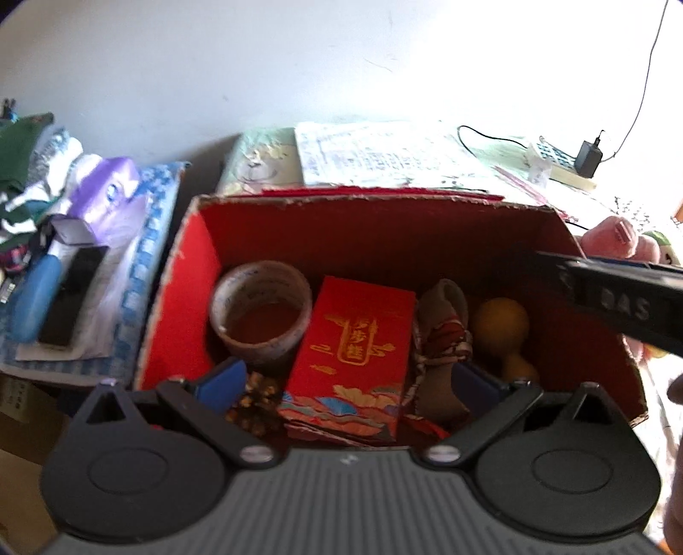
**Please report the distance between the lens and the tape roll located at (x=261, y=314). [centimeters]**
29.0 centimeters

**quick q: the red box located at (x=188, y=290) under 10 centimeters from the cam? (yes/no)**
No

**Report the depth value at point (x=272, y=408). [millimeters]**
204 millimeters

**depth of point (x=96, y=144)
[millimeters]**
463 millimeters

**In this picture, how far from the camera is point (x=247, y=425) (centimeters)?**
20.2 centimeters

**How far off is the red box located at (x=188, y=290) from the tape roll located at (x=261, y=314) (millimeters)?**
107 millimeters

